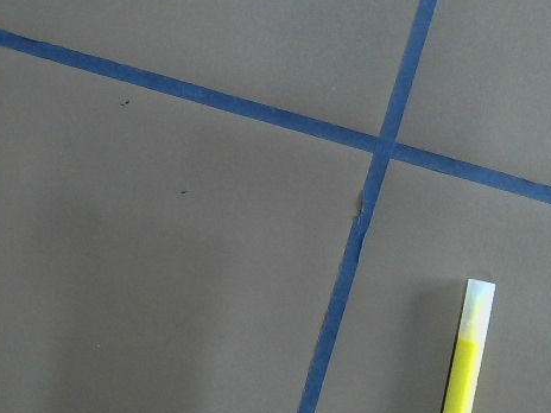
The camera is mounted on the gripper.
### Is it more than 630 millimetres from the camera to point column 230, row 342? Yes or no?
No

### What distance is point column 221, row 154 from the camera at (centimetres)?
I'd say 33.6 centimetres.

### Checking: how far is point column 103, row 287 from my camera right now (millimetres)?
Maybe 333 millimetres.

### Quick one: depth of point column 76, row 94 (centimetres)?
Around 33.5 centimetres.

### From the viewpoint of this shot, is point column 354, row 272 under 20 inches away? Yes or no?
Yes

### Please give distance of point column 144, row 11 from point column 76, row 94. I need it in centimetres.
roughly 6.6 centimetres

